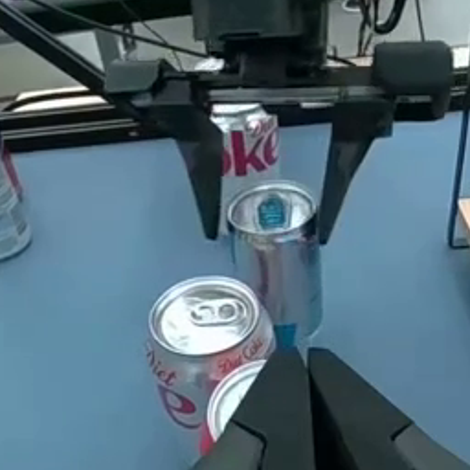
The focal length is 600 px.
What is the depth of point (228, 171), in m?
0.479
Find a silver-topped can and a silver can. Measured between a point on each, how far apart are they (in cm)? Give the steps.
Silver-topped can: at (208, 318), depth ≈ 28.9 cm
Silver can: at (272, 208), depth ≈ 33.3 cm
Difference in the image plane ≈ 6.7 cm
Depth difference = 33.3 - 28.9 = 4.4 cm
Total distance = √(difference in the image plane² + depth difference²) = √(6.7² + 4.4²) = 8.0 cm
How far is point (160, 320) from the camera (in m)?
0.291
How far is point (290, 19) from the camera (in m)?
0.273
